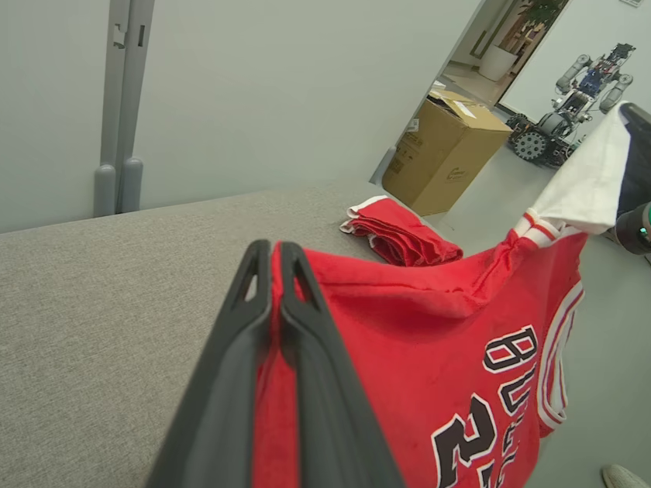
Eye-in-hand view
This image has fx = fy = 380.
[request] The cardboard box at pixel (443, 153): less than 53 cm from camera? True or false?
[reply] False
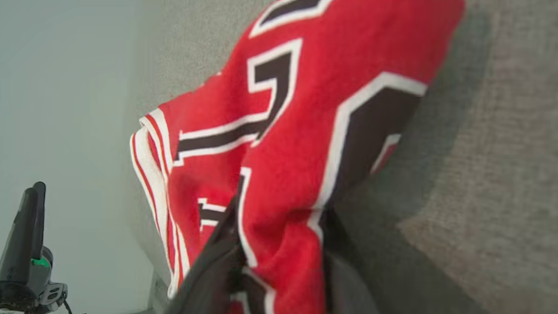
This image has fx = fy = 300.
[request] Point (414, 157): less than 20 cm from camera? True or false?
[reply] True
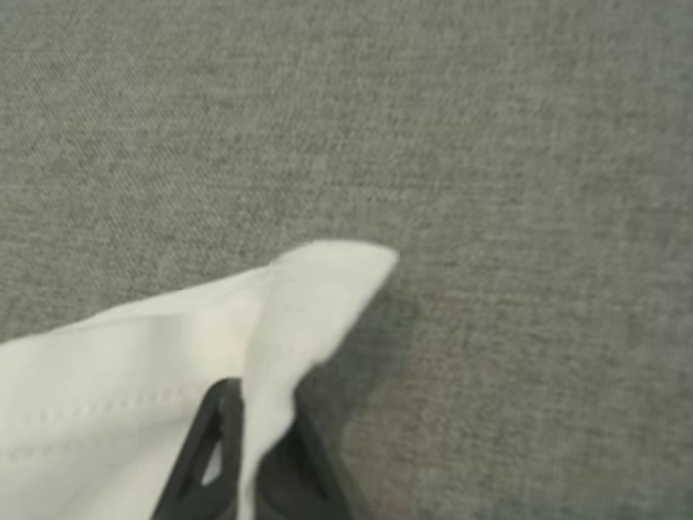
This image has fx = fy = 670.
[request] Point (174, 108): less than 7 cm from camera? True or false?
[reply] False
